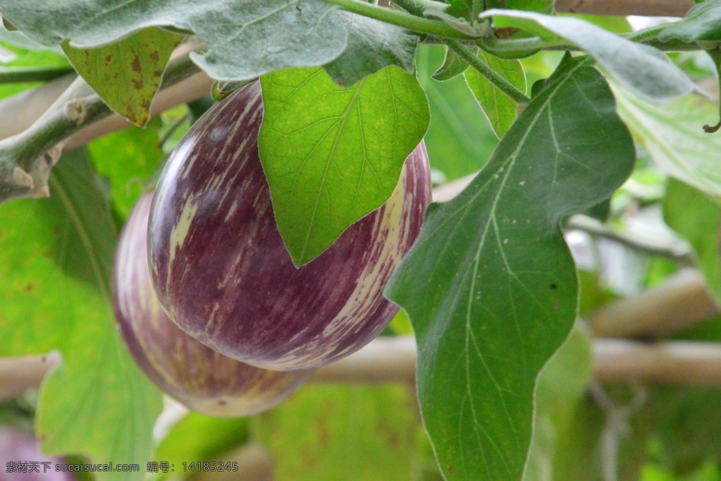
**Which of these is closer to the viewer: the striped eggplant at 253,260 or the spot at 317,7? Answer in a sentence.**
Between the spot at 317,7 and the striped eggplant at 253,260, the nearer to the camera turns out to be the spot at 317,7.

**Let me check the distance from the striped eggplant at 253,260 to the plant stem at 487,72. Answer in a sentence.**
The distance from the striped eggplant at 253,260 to the plant stem at 487,72 is 106 mm.

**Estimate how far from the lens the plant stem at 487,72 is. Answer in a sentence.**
The plant stem at 487,72 has a depth from the camera of 389 mm.

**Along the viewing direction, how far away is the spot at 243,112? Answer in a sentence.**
The range from the camera to the spot at 243,112 is 432 mm.

